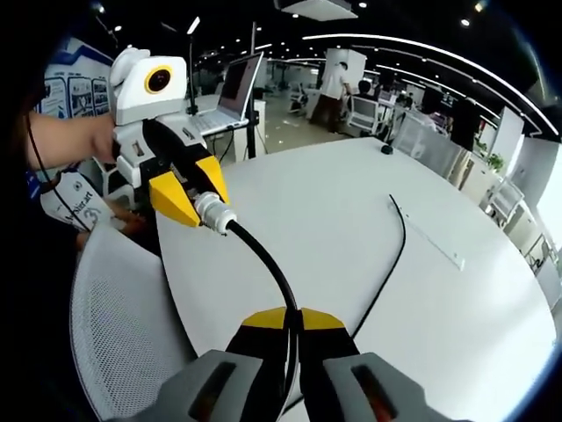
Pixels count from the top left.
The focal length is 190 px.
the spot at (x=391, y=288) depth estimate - 31 cm.
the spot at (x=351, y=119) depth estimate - 246 cm.
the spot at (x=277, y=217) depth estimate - 44 cm.
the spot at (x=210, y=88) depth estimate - 389 cm.
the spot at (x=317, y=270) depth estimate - 34 cm.
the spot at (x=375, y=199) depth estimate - 52 cm.
